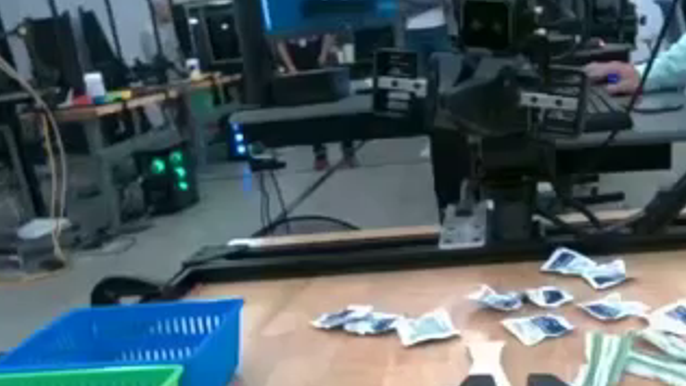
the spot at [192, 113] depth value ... 4.56 meters
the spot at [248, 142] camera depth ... 1.28 meters
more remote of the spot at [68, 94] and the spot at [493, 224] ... the spot at [68, 94]
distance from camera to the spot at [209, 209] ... 4.28 meters
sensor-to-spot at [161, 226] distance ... 4.00 meters
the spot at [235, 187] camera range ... 4.82 meters
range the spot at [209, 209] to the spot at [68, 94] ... 0.94 meters
